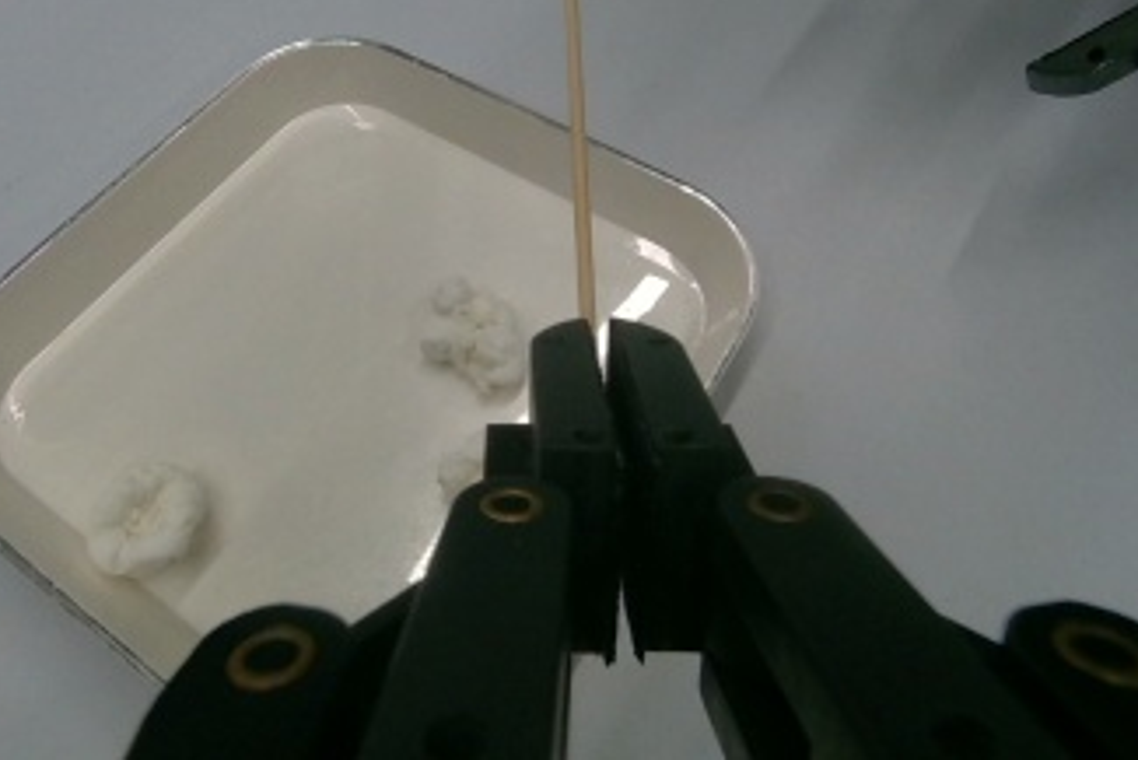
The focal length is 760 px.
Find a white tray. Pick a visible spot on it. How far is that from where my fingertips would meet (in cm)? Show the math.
Where the fingertips would meet: pixel (583, 390), depth ≈ 11.4 cm
White tray: pixel (194, 337), depth ≈ 18.6 cm
Ahead = object depth − fingertip depth = 18.6 − 11.4 = 7.2 cm
Right of the fingertips ≈ -8.9 cm
Down from the fingertips ≈ -0.8 cm
Distance = √(ahead² + right² + down²) = √(7.2² + (-8.9)² + (-0.8)²) = 11.5 cm
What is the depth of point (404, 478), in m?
0.168
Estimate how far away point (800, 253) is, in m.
0.198
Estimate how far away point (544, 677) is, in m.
0.052
